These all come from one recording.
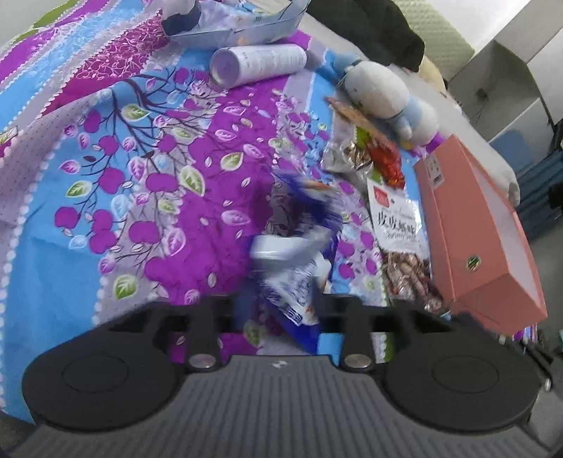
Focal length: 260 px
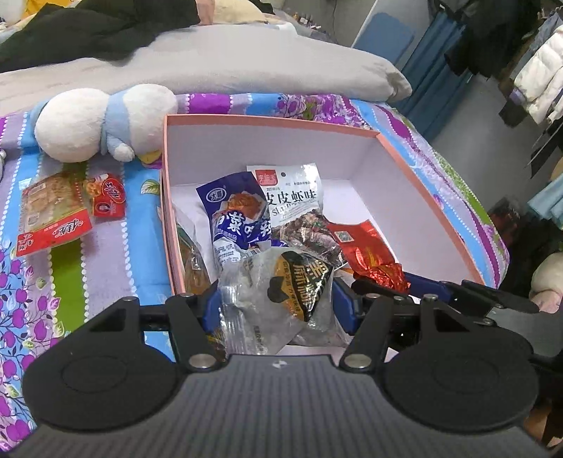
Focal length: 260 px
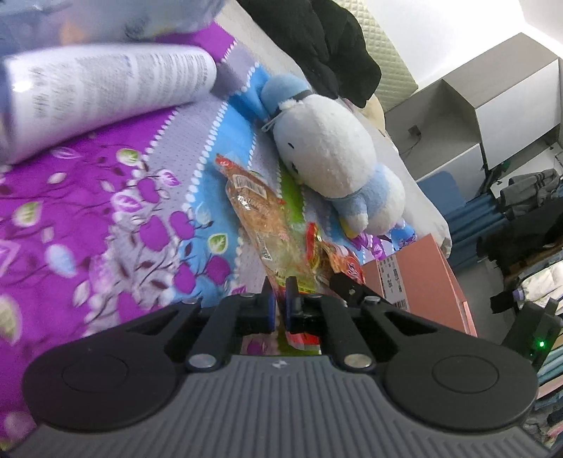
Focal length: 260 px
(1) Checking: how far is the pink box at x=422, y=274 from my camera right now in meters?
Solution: 0.285 meters
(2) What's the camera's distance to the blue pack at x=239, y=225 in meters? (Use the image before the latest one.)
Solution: 0.281 meters
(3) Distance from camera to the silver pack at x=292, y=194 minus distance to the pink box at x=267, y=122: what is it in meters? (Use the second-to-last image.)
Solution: 0.072 meters
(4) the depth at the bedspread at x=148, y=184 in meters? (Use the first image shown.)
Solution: 0.197 meters
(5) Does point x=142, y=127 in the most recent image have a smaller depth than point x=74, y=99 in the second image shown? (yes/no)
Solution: Yes
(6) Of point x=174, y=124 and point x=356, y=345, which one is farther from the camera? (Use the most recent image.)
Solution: Point x=174, y=124
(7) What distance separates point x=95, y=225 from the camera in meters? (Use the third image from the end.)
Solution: 0.155 meters
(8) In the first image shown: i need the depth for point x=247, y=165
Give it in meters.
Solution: 0.254 meters
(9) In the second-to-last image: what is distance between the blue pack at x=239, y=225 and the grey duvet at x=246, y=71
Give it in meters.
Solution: 0.403 meters
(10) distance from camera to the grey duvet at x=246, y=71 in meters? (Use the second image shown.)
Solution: 0.506 meters
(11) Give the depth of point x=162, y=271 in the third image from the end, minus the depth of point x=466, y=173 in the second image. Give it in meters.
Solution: -1.710 meters
